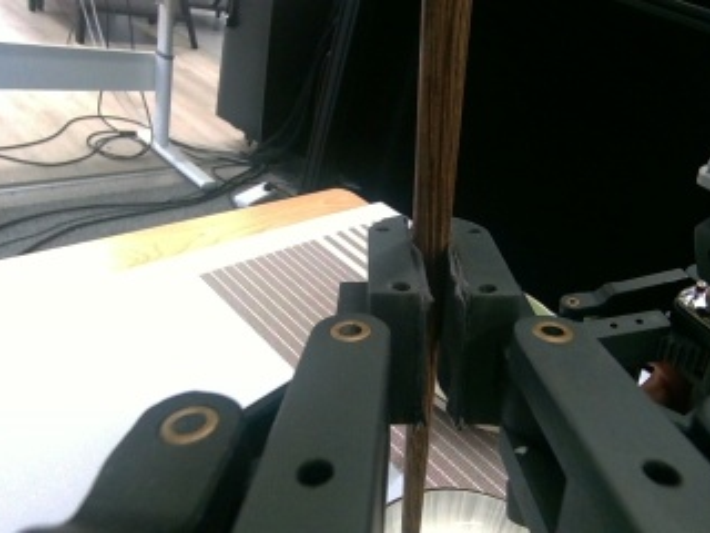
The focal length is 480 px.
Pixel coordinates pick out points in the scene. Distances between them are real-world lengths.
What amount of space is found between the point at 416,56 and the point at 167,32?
991 mm

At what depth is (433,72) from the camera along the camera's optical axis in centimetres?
8.4

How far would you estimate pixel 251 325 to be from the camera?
0.43 metres

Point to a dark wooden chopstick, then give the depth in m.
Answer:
[444, 134], 0.087 m

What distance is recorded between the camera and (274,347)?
414 mm

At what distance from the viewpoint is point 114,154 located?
197.0cm

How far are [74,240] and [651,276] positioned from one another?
5.237ft

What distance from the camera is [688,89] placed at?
39.76 inches

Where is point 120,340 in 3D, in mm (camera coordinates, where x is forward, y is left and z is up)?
(384, 179, -57)

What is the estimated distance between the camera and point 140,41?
9.880ft

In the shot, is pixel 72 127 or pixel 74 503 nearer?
pixel 74 503

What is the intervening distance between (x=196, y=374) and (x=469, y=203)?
1252 mm

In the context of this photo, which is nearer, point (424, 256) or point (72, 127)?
point (424, 256)

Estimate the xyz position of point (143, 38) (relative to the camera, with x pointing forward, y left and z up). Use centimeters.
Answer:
(303.7, 129.3, 139.6)

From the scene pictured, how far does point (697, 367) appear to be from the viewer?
0.17m

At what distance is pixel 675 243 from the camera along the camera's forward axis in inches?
43.31

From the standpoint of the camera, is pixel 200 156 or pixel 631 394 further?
pixel 200 156

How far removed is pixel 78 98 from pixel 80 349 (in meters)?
2.36
